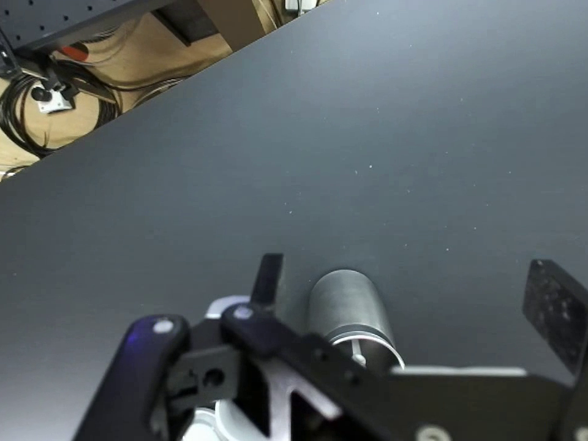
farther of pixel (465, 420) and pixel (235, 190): pixel (235, 190)
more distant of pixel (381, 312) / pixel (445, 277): pixel (445, 277)
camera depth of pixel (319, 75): 22.9 inches
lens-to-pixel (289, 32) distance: 22.8 inches
